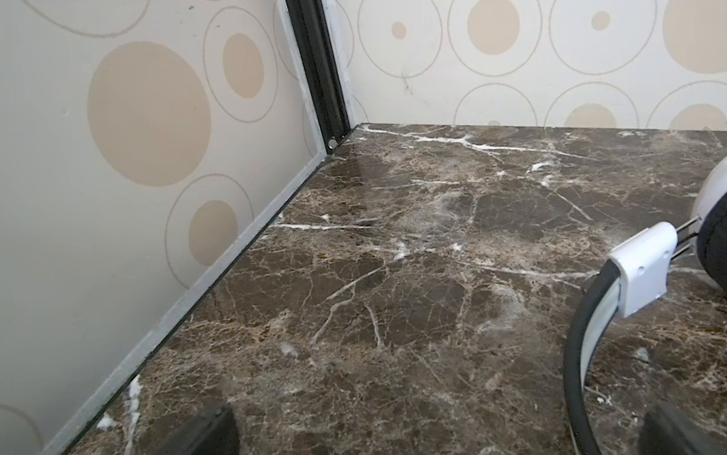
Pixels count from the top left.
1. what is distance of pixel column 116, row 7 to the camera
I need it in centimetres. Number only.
32.2
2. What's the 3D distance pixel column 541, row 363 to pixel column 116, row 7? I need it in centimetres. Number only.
36.4
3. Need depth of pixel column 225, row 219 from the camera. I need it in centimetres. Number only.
43.5
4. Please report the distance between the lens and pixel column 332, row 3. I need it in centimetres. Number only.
48.4
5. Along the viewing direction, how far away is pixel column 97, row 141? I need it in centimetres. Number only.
32.1
